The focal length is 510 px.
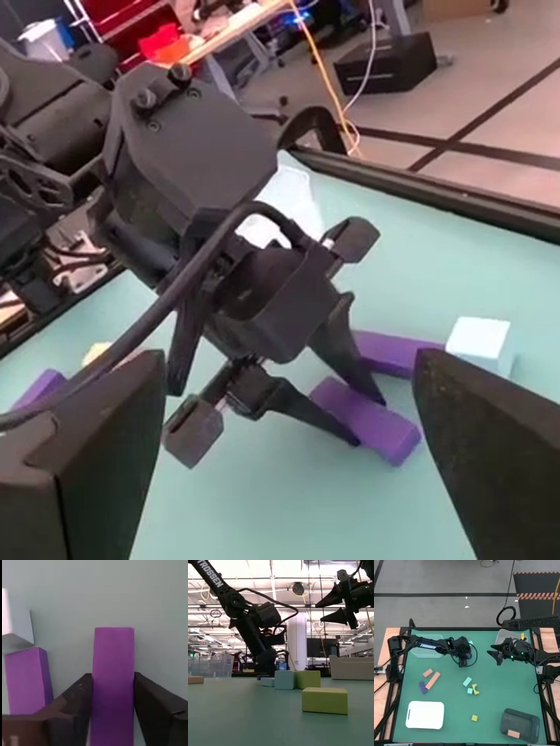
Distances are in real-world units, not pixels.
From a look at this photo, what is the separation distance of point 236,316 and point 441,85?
9.259ft

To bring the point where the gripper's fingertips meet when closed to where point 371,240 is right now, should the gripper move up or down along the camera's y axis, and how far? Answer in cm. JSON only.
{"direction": "up", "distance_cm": 4.5}

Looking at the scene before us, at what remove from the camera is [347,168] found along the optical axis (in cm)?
57.3

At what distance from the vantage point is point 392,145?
242.6 cm

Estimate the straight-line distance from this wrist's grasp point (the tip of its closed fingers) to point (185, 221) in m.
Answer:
0.127

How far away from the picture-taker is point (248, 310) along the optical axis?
24.9 cm

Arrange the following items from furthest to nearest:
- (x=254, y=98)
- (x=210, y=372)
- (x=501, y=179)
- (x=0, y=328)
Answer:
(x=254, y=98) → (x=501, y=179) → (x=0, y=328) → (x=210, y=372)

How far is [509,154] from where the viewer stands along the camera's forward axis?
197.8 cm

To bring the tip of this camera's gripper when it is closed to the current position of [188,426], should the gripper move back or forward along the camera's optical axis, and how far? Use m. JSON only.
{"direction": "forward", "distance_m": 0.165}

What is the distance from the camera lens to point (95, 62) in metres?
3.284

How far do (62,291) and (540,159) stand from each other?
1.799m

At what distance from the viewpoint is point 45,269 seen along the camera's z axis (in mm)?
601

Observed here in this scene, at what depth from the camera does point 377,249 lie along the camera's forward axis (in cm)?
46.1

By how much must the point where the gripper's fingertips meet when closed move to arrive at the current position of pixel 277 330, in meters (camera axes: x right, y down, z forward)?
(-0.003, 0.006, 0.137)

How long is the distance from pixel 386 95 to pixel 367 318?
2.770m

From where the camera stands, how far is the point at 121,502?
0.251 feet

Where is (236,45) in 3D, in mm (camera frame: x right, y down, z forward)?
(-278, -1439, 3079)

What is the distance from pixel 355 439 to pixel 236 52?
3177 mm

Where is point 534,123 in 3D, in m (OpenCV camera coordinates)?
(1.002, -0.619, 2.075)

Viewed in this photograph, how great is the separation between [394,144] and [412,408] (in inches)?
89.58

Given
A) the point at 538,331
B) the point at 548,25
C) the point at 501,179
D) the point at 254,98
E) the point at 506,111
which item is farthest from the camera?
the point at 254,98

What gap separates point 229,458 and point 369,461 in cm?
9.9

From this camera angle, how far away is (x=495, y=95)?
2386 millimetres

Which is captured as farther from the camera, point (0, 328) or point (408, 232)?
point (0, 328)

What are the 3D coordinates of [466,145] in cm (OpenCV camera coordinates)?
(76.6, -55.8, 215.8)

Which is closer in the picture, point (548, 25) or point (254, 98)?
point (548, 25)
